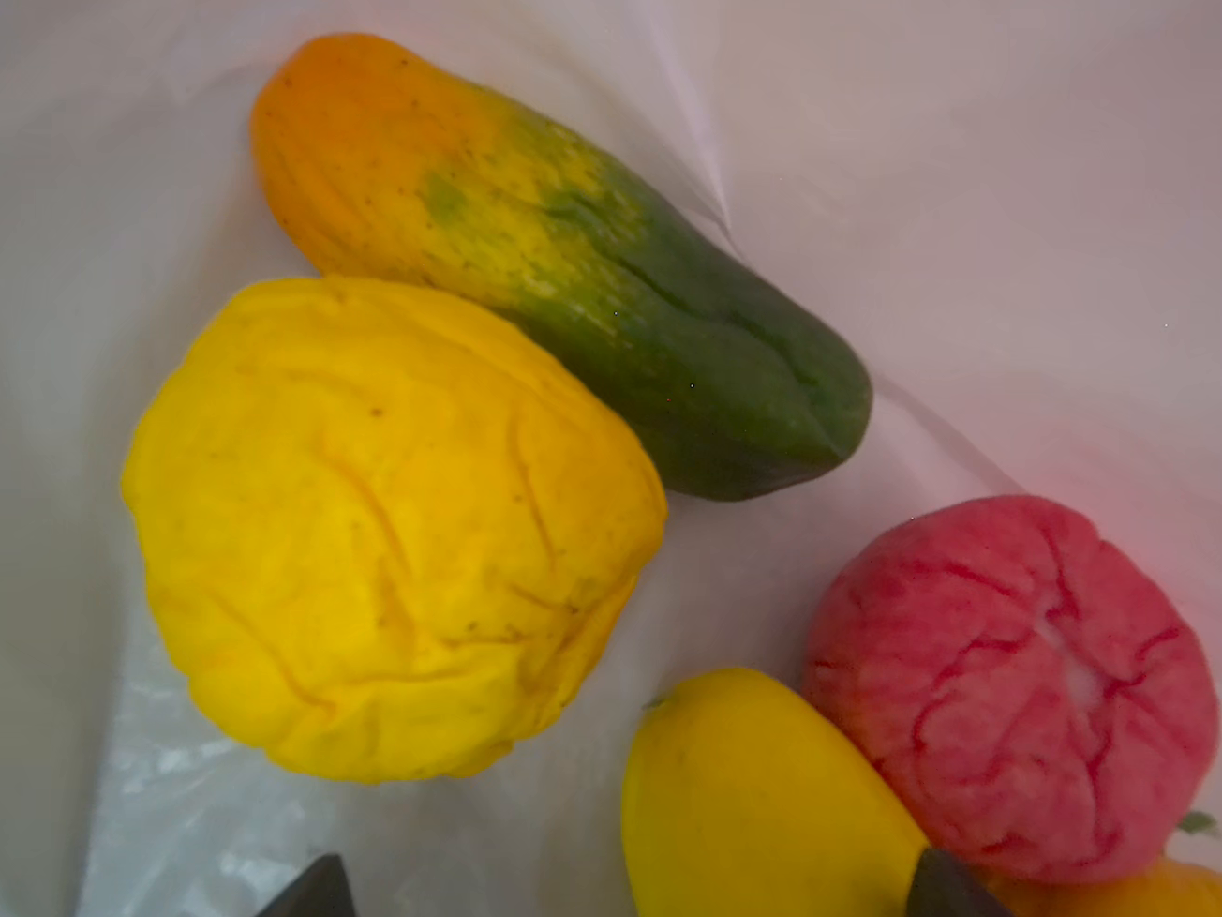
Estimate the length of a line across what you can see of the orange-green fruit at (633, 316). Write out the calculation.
Actual size ≈ 12.7 cm
Opposite edges: (264, 87), (851, 452)
Size in the image = sqrt((851 - 264)^2 + (452 - 87)^2) = 691 px
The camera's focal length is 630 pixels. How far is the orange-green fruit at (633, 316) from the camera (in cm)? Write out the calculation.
Depth = focal length * actual size / size in the image = 630 * 12.7 / 691 = 11.6 cm
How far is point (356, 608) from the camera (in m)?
0.070
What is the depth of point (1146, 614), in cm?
12.0
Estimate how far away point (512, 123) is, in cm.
11.2
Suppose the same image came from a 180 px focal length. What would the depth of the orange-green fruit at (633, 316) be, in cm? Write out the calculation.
Depth = focal length * actual size / size in the image = 180 * 12.7 / 691 = 3.3 cm
